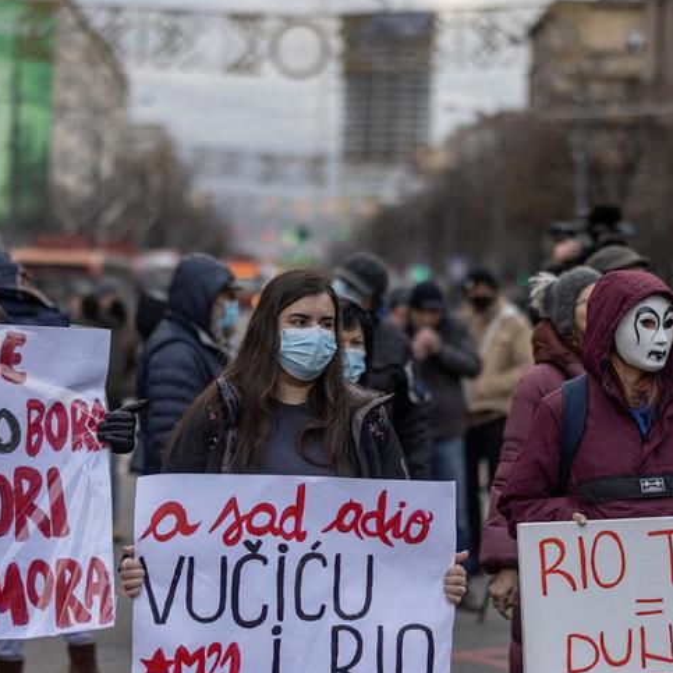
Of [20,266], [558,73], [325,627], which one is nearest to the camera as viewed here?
[325,627]

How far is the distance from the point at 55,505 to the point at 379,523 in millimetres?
905

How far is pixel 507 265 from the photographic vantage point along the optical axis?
7431 cm

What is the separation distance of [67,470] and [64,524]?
148 millimetres

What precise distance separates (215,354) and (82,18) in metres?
27.4

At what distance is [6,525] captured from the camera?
17.2 feet

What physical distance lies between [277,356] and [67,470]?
0.71 m

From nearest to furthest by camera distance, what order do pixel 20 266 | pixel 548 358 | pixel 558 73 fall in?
pixel 548 358 < pixel 20 266 < pixel 558 73

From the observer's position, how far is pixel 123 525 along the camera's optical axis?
47.9 feet

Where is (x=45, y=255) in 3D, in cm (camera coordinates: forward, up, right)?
(5241, 216, -778)

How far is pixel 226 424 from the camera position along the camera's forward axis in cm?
505

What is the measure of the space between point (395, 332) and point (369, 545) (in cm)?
416

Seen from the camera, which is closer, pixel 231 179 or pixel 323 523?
pixel 323 523

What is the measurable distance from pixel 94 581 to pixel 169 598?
367 mm

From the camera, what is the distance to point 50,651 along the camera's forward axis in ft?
32.3

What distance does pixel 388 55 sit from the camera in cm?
3177

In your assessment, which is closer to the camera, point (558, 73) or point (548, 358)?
point (548, 358)

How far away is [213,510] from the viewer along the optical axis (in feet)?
16.5

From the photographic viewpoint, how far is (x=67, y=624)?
5.26m

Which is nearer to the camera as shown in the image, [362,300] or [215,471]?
[215,471]

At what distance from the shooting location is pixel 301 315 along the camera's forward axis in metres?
5.10

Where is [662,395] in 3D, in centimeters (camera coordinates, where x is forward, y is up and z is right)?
(521, -15, 86)

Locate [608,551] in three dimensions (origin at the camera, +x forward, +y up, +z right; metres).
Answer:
(5.11, -0.56, 0.71)
